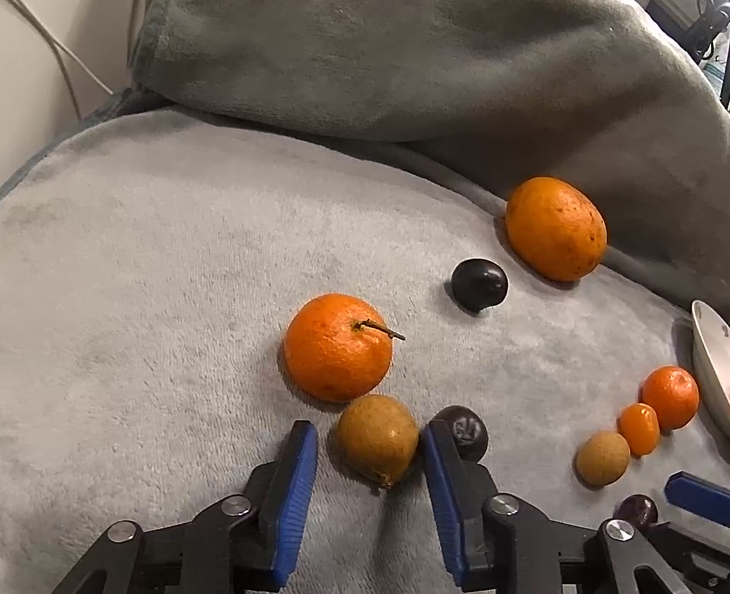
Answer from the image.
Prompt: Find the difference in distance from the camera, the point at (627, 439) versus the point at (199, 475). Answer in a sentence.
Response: In this image, the point at (627, 439) is behind the point at (199, 475) by roughly 6.2 cm.

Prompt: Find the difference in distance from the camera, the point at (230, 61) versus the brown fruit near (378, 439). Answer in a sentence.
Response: In this image, the point at (230, 61) is behind the brown fruit near (378, 439) by roughly 9.2 cm.

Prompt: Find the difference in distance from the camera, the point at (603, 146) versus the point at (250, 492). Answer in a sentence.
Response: In this image, the point at (603, 146) is behind the point at (250, 492) by roughly 16.1 cm.

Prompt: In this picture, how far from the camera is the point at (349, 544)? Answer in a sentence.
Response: From the viewpoint of this photo, the point at (349, 544) is 9.9 cm away.

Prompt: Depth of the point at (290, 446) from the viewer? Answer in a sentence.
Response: The photo places the point at (290, 446) at a depth of 9.7 cm.

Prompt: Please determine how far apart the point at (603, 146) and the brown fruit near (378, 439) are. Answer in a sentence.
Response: Measured in 3D, the distance from the point at (603, 146) to the brown fruit near (378, 439) is 27.2 cm.

